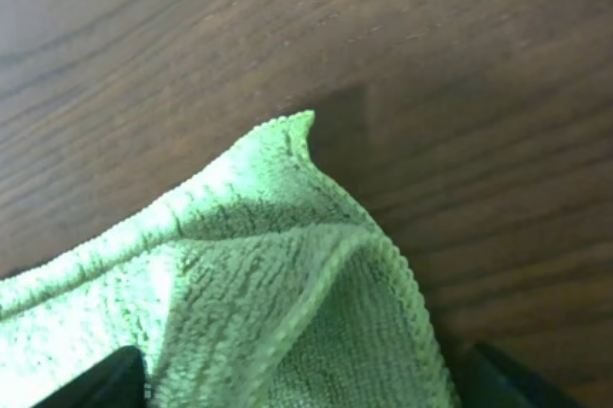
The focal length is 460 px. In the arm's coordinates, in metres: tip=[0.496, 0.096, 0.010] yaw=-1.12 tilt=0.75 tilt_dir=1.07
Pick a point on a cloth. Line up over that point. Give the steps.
Cloth: pixel (249, 279)
Spot straight below the gripper: (299, 380)
Error right in the image ≈ -0.008 m
Error up in the image ≈ 0.020 m
Image right, in the arm's axes = (cos(yaw), sin(yaw)) = (cos(-1.12), sin(-1.12)) = (0.436, -0.900)
Image up, in the arm's axes = (-sin(yaw), cos(yaw)) = (0.900, 0.436)
Move = error right × image right + error up × image up = -0.008 × (0.436, -0.900) + 0.020 × (0.900, 0.436) = (0.015, 0.016) m
Goal = tip + move = (0.496, 0.096) + (0.015, 0.016) = (0.511, 0.112) m
Distance to move = √(0.015² + 0.016²) = 0.022 m
Lined up to begin with (within 0.02 m)? 0.022 ≥ 0.02, so no
